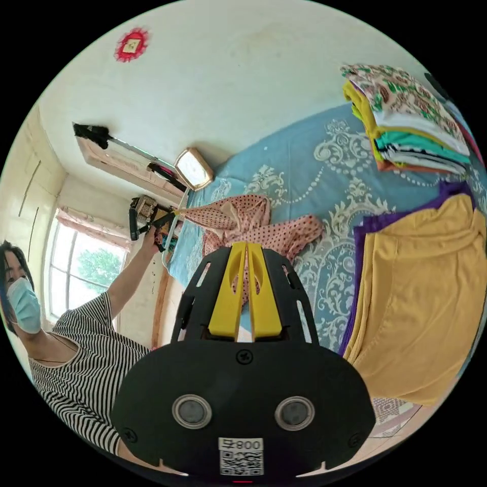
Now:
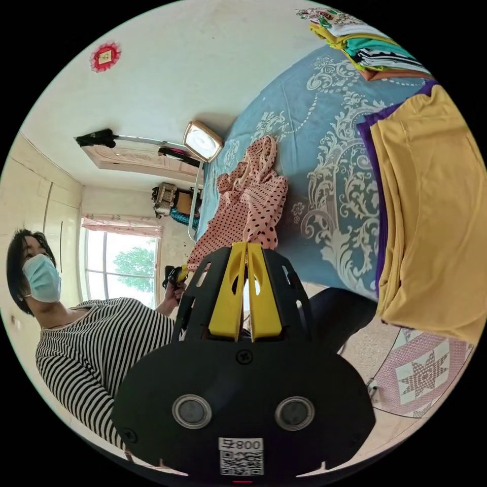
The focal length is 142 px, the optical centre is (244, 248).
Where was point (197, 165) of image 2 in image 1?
[182, 189]
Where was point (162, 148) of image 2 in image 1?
[152, 163]
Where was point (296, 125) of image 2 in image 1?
[294, 196]
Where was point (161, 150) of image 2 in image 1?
[150, 166]
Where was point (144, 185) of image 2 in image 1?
[125, 192]
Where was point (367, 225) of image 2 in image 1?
[337, 321]
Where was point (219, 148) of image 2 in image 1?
[208, 181]
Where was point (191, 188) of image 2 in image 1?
[170, 207]
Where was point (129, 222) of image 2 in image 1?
[102, 226]
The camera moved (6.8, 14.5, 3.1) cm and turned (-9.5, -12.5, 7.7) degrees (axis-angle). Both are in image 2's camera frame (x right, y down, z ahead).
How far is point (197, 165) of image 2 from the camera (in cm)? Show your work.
Same point in image 1: (182, 189)
Lens distortion: too large to triangulate
Estimated depth ≈ 165.2 cm
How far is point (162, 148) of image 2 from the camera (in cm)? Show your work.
Same point in image 1: (152, 163)
Lens distortion: too large to triangulate
Estimated depth ≈ 132.1 cm
